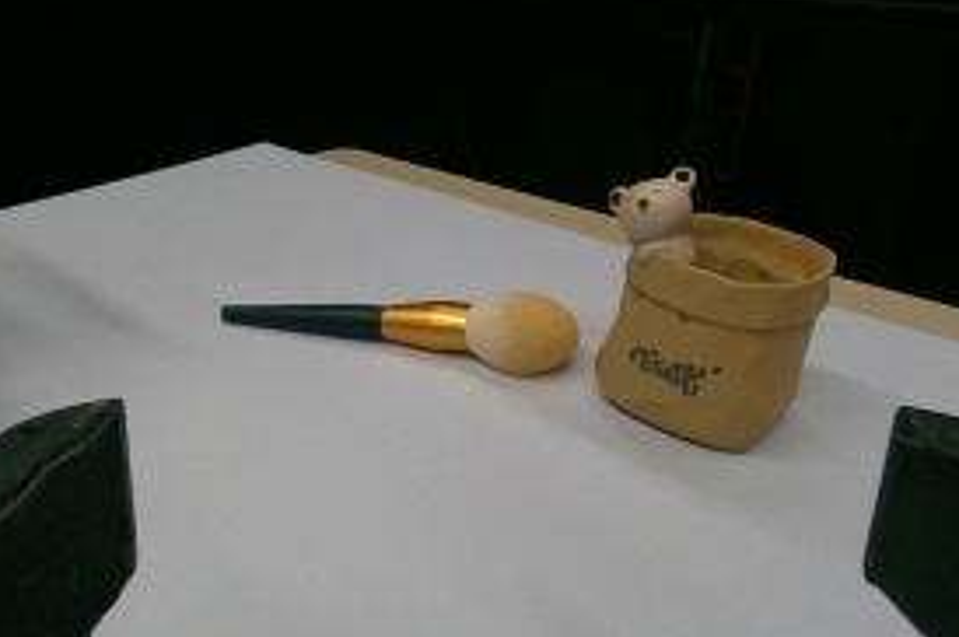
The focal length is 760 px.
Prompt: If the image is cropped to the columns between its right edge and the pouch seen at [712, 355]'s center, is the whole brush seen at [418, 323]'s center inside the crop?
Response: No

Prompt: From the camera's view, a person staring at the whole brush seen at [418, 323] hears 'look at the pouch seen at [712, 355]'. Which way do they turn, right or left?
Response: Right

